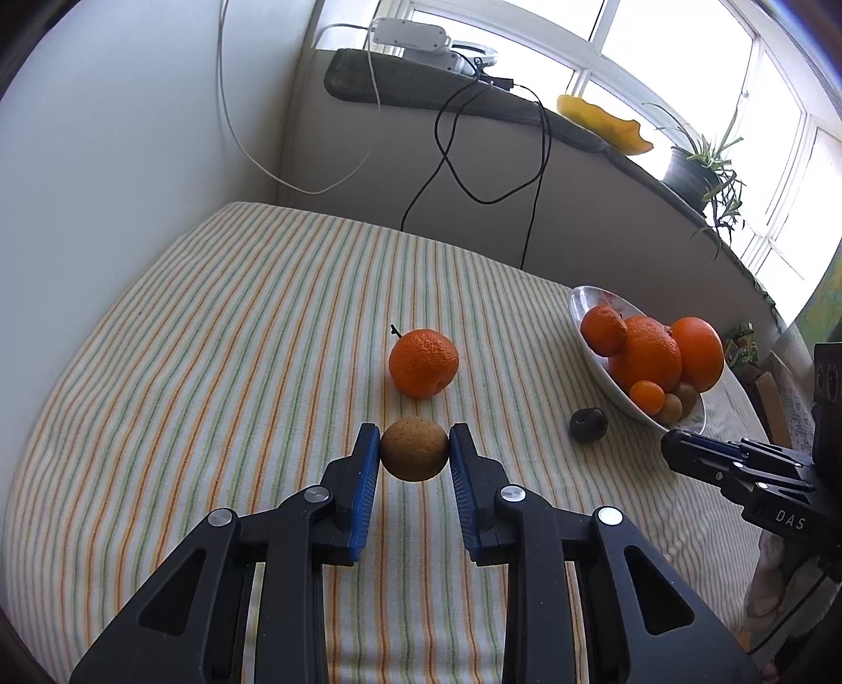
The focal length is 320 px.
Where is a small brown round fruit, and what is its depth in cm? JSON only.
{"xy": [414, 449], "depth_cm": 9.9}
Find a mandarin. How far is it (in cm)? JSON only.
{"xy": [424, 362], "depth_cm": 15.9}
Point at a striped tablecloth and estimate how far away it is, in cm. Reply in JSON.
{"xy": [221, 337], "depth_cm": 16.2}
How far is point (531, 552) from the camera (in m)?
0.054
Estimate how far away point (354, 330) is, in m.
0.196
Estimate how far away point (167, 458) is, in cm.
10.6
